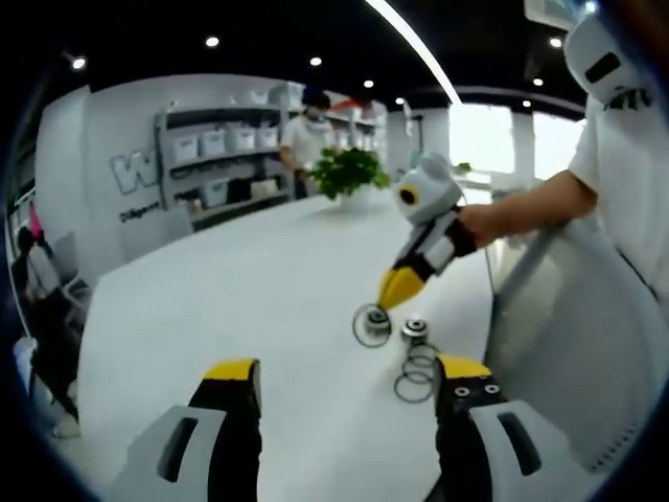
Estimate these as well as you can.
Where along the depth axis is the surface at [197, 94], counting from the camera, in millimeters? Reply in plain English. The surface at [197, 94] lies at roughly 1728 millimeters from the camera.
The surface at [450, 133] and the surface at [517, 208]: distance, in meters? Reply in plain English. A string stretched from the surface at [450, 133] to the surface at [517, 208] would measure 5.244 meters.
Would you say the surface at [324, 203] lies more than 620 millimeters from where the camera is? Yes.
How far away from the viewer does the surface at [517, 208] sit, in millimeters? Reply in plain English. From the viewpoint of this photo, the surface at [517, 208] is 221 millimeters away.
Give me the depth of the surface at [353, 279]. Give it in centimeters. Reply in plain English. The camera sees the surface at [353, 279] at a depth of 45.0 centimeters.
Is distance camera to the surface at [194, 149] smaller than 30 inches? No.
